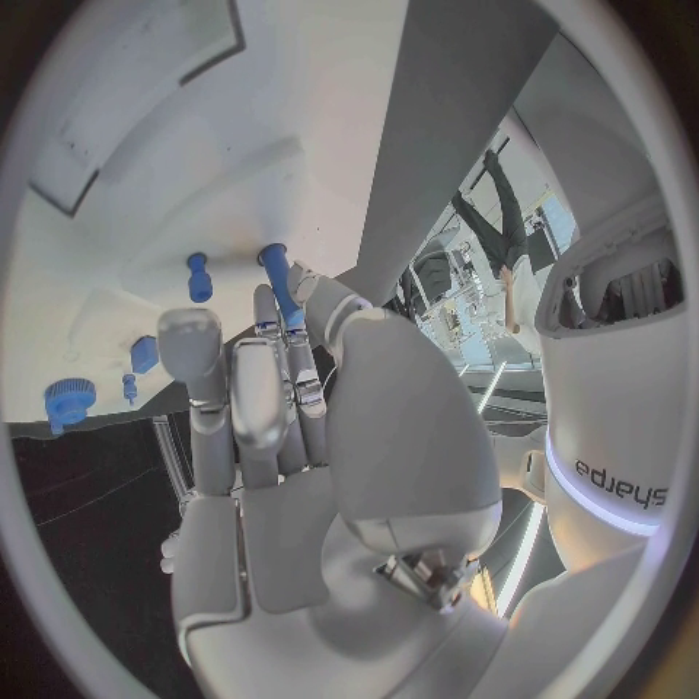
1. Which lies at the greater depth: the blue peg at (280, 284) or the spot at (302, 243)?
the spot at (302, 243)
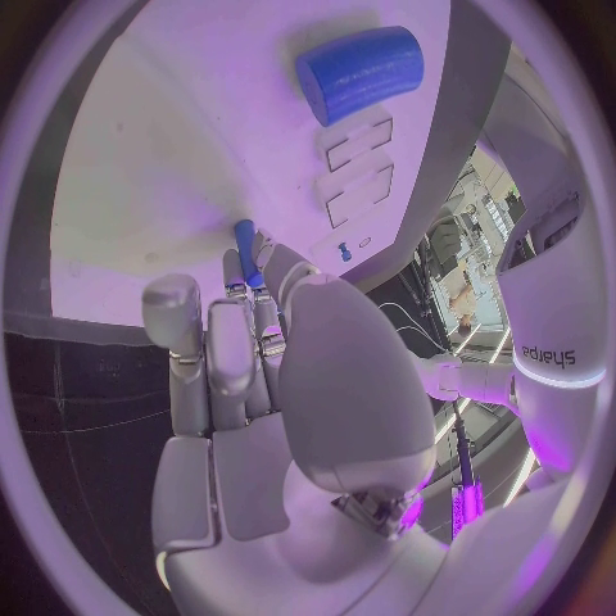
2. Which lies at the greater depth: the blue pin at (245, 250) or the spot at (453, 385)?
the spot at (453, 385)
